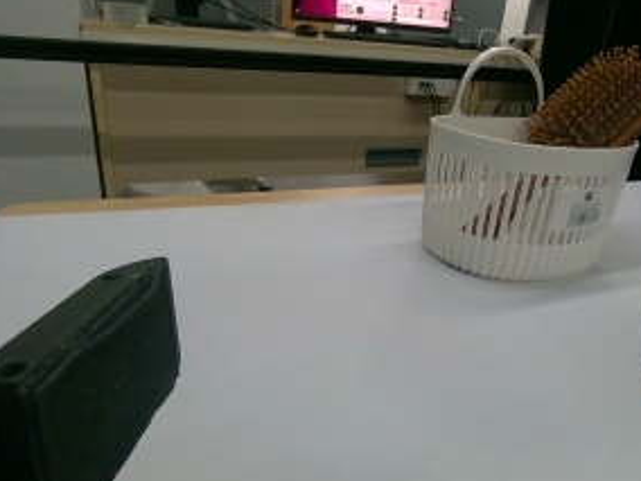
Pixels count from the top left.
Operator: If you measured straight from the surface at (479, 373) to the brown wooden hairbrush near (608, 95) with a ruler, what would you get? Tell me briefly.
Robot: Roughly 25.6 cm in a straight line.
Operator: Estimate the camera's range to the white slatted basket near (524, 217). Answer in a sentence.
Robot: The white slatted basket near (524, 217) sits about 32.2 cm away.
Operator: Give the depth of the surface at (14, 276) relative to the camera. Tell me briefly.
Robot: 32.5 cm, roughly.
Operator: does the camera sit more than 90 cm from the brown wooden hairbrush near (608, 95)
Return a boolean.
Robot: False
